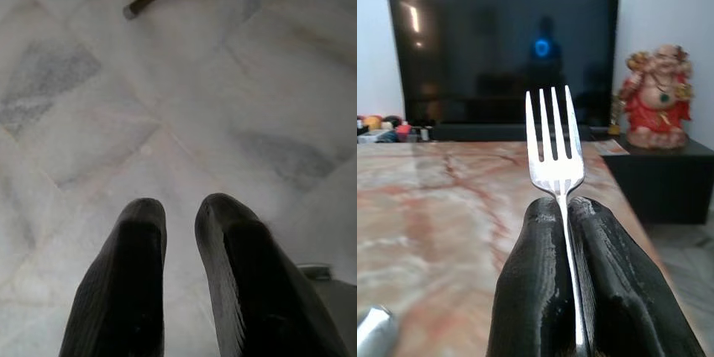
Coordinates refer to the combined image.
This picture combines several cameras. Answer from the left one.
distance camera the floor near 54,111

about 73.4 centimetres

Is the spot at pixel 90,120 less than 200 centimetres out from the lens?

yep

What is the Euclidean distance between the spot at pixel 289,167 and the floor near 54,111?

about 49.9 centimetres

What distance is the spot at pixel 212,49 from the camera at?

about 70.2 centimetres

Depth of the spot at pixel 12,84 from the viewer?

about 76.4 centimetres

